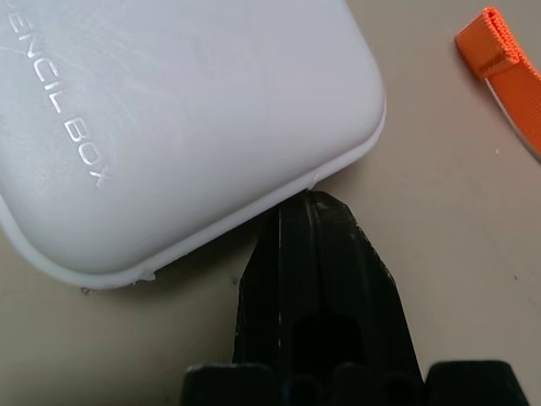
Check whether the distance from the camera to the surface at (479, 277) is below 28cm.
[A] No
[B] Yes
[B] Yes

